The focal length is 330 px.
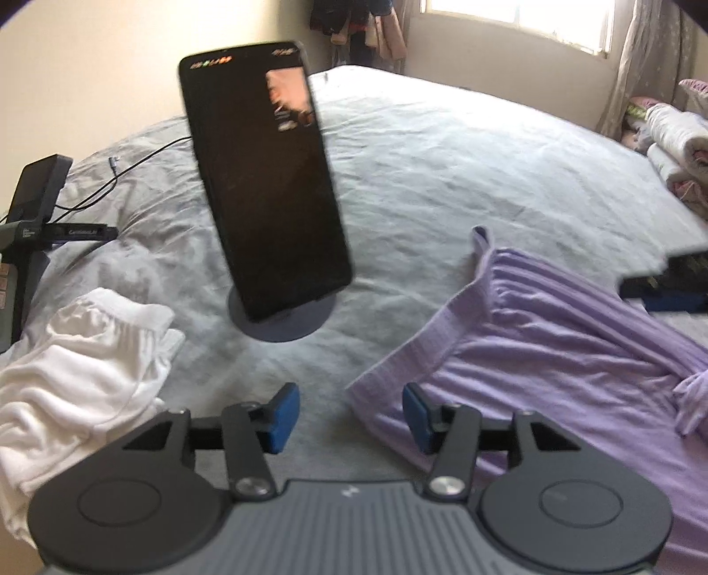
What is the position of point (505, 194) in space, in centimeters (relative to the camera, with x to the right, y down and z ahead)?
(21.6, -16.3, 40.1)

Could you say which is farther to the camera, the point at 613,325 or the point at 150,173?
the point at 150,173

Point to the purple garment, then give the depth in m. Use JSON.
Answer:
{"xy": [553, 354], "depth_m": 0.213}

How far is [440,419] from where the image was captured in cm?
10.3

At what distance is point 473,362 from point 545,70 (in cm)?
254.8

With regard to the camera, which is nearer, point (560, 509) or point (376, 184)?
point (560, 509)

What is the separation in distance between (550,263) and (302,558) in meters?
0.347

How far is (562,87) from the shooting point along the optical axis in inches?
61.38

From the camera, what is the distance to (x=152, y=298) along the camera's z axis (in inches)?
9.87

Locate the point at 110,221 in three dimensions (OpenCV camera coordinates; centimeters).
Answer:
(-33.1, -12.6, 36.0)

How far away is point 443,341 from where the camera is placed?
21.4cm

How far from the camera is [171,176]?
43.5 cm

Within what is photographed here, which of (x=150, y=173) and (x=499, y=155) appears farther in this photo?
(x=499, y=155)

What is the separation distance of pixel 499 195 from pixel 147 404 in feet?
1.496

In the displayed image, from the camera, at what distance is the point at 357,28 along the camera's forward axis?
5.480 feet

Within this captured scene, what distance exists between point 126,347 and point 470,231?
0.336 meters

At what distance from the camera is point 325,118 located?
63.3cm

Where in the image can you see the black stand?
(31,208)

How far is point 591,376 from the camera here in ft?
0.669
